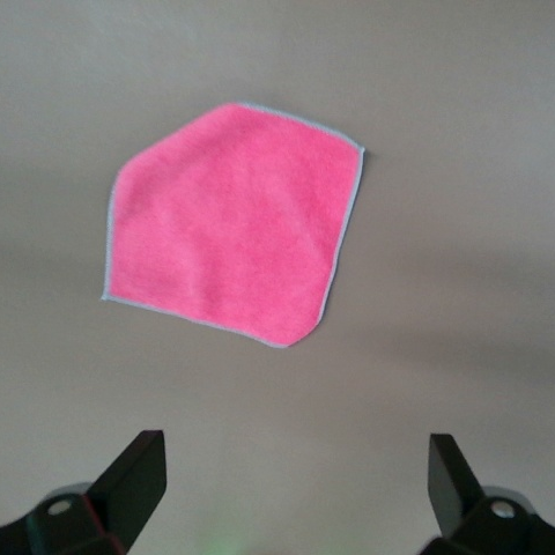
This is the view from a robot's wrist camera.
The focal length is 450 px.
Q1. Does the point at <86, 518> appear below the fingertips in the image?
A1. Yes.

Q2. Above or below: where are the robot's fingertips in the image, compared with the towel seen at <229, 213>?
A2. Below.

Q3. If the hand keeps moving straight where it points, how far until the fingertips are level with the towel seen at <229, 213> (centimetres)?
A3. About 30.5cm.

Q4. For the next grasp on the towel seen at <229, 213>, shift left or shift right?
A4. Left.

